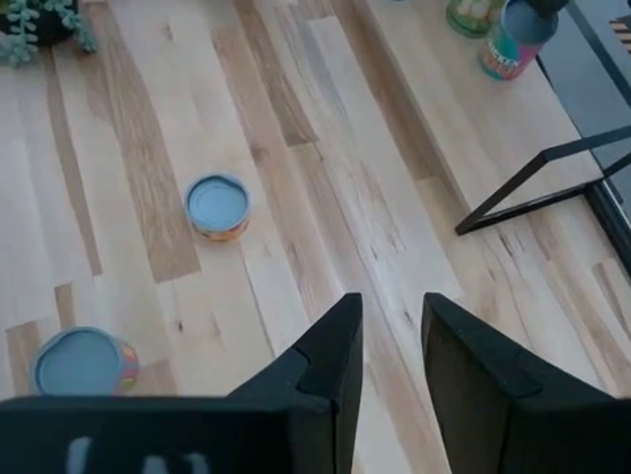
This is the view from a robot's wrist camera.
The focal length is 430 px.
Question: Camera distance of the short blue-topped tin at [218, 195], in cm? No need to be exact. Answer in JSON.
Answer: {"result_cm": 44}

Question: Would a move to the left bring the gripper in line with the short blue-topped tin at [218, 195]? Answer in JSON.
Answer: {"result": true}

